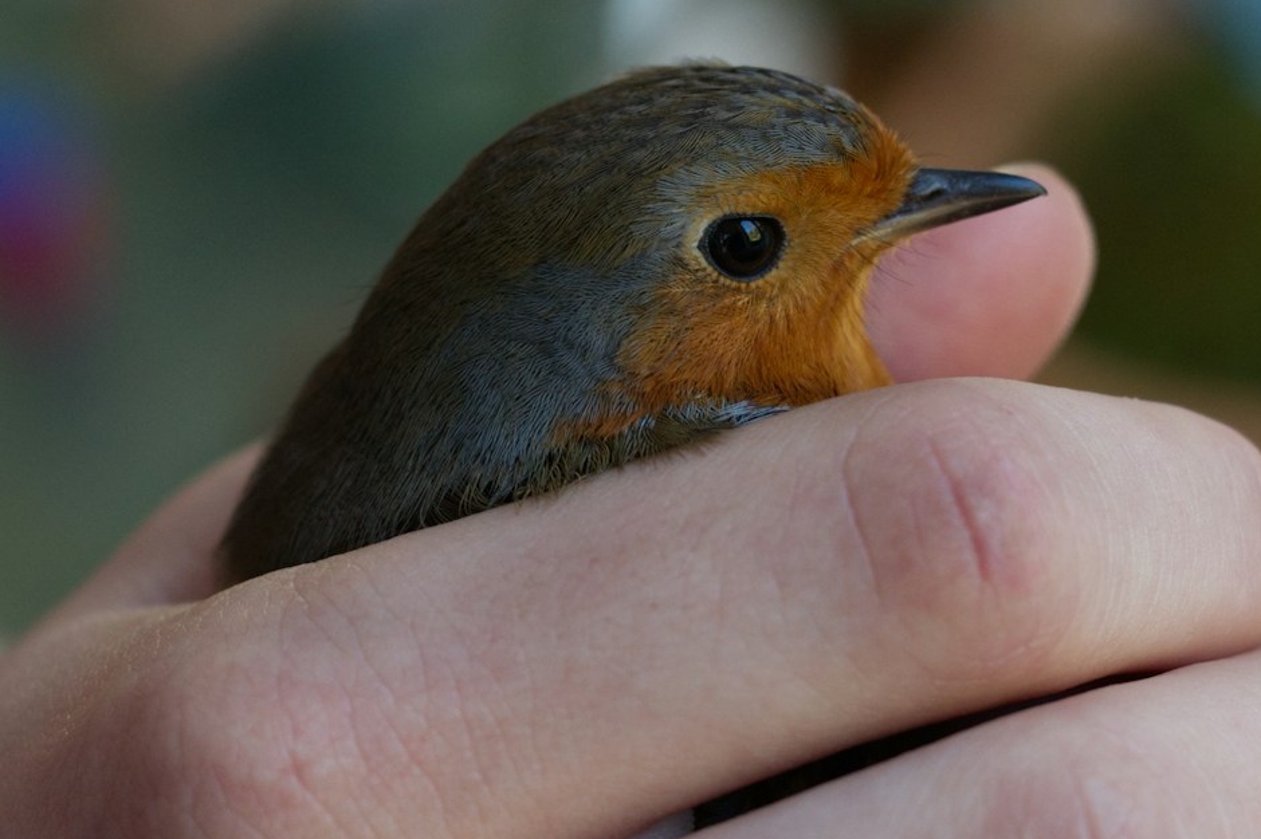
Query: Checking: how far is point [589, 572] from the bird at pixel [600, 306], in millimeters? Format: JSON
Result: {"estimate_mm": 28}
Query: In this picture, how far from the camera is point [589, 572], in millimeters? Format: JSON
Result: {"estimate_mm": 131}
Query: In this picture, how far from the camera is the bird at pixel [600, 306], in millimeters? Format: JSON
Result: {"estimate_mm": 153}
